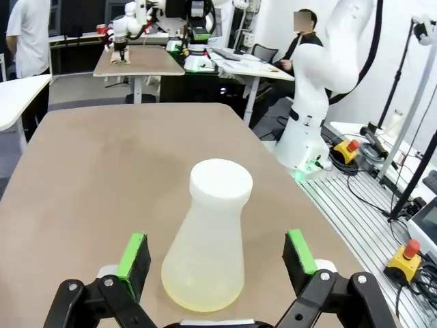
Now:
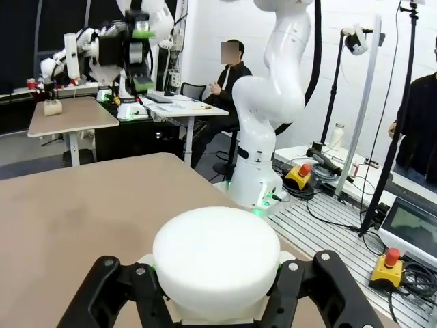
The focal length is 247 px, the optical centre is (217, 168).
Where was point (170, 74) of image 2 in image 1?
[243, 33]
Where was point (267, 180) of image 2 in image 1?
[313, 145]
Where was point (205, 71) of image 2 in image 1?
[278, 35]
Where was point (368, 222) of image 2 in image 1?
[399, 210]
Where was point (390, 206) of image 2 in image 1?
[426, 203]
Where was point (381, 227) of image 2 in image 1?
[411, 219]
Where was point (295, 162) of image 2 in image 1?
[346, 137]
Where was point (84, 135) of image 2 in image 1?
[150, 82]
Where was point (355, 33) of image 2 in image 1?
[423, 23]
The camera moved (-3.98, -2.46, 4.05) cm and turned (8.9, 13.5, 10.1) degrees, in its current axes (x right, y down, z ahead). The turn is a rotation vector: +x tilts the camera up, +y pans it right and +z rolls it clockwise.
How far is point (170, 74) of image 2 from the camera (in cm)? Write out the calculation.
Same point in image 1: (243, 33)
Lens distortion: too large to triangulate
Estimated depth ≈ 454.1 cm
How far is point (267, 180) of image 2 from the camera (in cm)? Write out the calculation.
Same point in image 1: (313, 145)
Lens distortion: too large to triangulate
Estimated depth ≈ 76.1 cm
